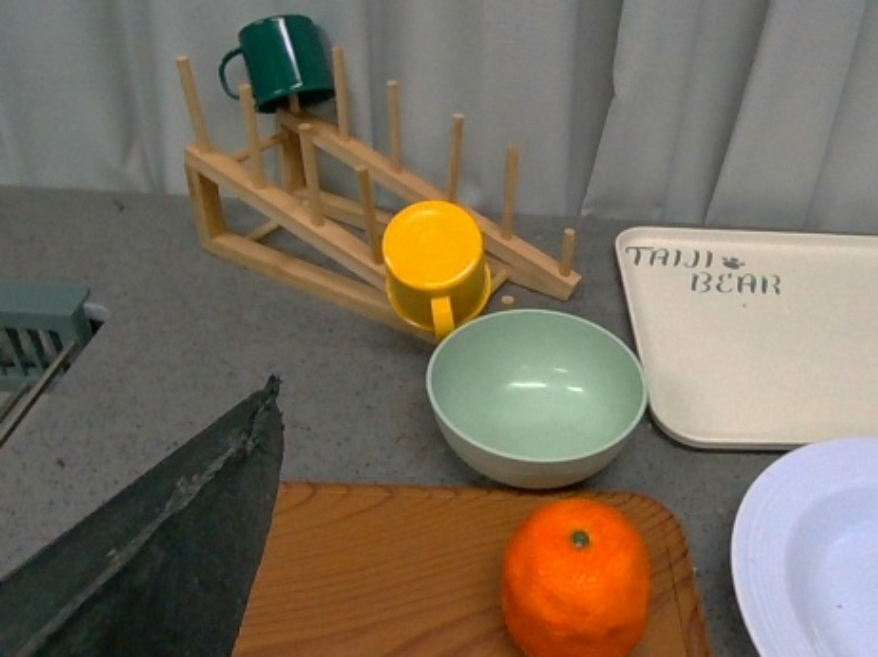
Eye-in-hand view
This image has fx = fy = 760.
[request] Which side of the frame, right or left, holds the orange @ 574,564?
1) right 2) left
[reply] 1)
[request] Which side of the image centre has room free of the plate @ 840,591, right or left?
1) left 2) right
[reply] 1)
